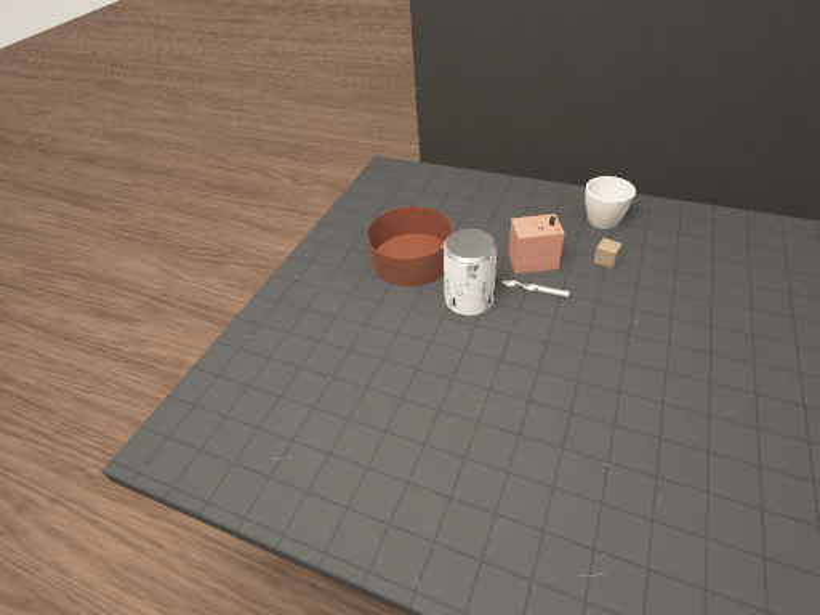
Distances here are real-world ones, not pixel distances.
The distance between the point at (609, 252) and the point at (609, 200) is 3.7 in.
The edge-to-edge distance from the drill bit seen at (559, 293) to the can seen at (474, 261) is 0.8 in.
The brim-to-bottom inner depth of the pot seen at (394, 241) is 2.2 in.
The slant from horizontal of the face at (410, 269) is 89°.
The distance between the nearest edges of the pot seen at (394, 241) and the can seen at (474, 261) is 1.2 in.
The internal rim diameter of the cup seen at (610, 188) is 2.8 in.
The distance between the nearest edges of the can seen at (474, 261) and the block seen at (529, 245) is 2.3 in.
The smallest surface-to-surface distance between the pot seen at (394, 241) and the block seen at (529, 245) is 3.6 in.
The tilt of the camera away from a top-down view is 45°.
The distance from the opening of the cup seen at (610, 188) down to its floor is 2.3 in.
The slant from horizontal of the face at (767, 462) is 0°.
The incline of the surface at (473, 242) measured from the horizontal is 0°.
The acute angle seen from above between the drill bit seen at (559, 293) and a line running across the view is 21°.
